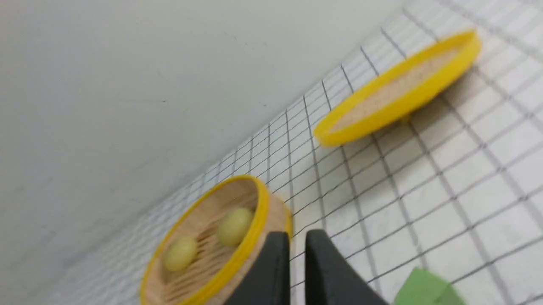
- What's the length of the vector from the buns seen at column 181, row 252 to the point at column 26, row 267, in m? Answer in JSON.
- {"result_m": 0.738}
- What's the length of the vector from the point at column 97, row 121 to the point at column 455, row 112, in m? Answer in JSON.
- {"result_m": 0.692}
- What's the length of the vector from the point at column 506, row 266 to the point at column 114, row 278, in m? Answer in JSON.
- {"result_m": 0.758}
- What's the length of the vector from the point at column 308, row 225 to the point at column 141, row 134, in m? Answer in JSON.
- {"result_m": 0.498}
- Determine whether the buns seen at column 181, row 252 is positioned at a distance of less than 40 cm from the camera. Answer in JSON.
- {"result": false}
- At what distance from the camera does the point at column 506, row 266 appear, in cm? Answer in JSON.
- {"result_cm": 29.7}
